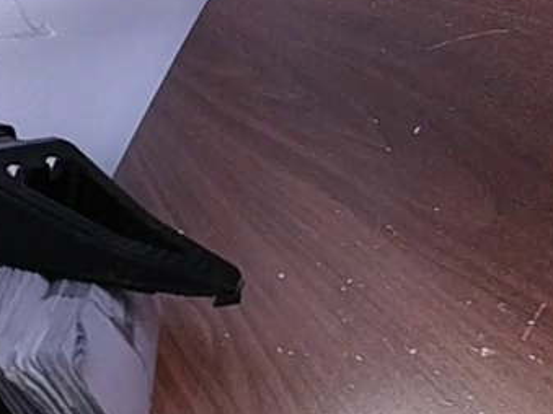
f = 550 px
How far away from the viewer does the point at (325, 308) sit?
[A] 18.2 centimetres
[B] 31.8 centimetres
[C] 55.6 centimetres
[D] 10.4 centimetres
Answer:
[B]
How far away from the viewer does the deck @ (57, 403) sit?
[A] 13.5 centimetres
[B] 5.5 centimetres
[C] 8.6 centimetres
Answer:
[C]
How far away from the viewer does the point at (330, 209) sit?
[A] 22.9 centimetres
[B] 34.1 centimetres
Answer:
[B]
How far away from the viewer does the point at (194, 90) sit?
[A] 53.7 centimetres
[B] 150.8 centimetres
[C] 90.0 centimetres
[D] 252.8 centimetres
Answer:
[A]
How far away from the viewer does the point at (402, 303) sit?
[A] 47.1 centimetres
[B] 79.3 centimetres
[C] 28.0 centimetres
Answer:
[C]
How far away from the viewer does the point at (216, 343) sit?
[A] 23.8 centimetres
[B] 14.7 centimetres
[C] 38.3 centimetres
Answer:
[C]
